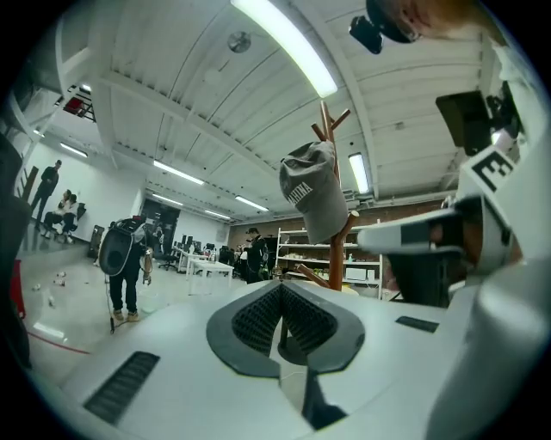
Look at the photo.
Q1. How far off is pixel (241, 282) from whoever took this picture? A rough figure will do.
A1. 381 cm

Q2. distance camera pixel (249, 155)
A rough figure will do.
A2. 215 cm

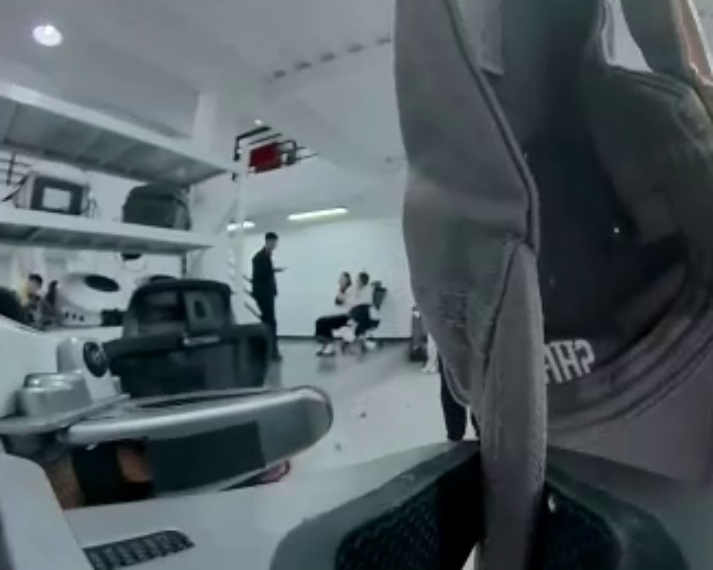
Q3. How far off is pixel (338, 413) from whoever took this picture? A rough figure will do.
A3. 310 cm

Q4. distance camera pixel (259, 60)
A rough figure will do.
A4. 235 cm

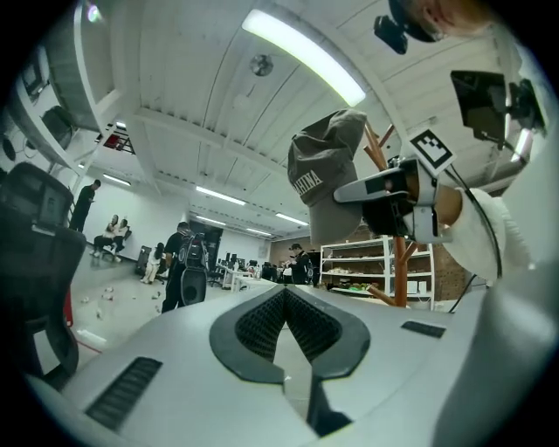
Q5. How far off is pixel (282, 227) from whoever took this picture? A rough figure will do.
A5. 526 cm

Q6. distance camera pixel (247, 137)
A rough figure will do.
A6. 177 cm

